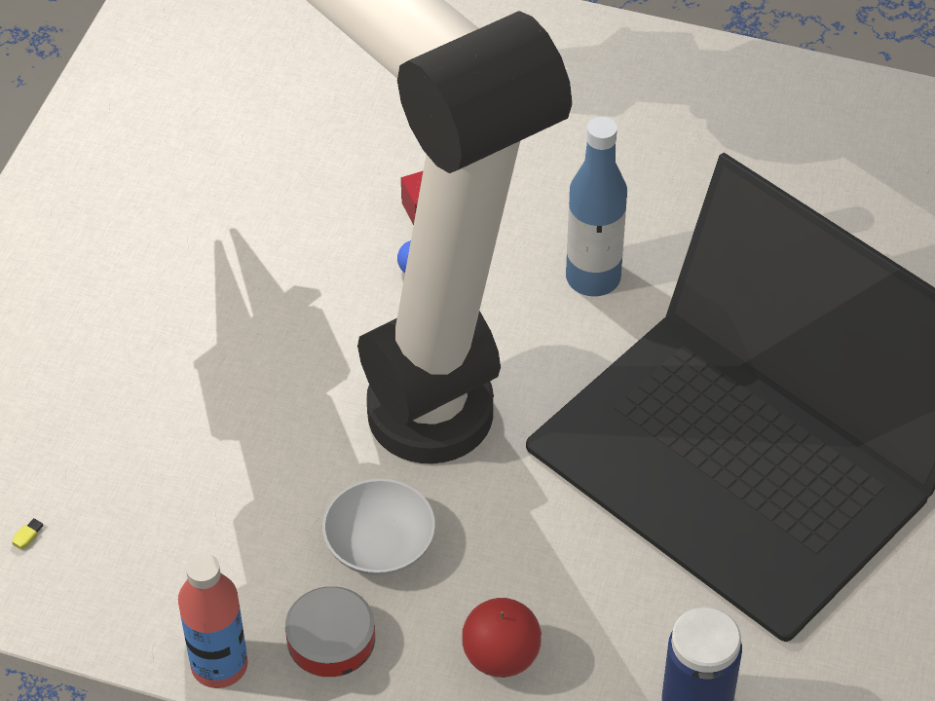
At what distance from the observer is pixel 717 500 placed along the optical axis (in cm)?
231.6

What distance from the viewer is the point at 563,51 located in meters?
2.728

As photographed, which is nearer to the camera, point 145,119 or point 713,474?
point 713,474

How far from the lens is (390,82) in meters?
2.697

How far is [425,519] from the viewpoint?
229.4 cm

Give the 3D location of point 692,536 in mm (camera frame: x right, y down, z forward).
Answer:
(223, 184, 2289)

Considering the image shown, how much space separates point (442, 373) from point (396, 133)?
0.462m

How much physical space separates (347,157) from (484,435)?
0.426 m

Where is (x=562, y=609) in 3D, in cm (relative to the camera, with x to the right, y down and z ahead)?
(9.2, 25.2, 225.1)

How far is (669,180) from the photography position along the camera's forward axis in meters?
2.599

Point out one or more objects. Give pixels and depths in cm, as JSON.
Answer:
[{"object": "plug", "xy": [26, 534], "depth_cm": 229.8}, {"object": "jar", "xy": [702, 657], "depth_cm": 207.8}]

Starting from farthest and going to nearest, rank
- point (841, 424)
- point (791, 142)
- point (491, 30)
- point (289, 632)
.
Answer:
1. point (791, 142)
2. point (841, 424)
3. point (289, 632)
4. point (491, 30)

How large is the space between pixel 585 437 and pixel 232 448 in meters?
0.362

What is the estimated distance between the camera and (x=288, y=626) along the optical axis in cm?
220.1

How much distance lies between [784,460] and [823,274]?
0.638ft

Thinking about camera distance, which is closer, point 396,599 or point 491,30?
point 491,30

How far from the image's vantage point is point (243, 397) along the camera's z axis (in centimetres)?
241.3

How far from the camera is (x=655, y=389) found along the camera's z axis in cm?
240.2
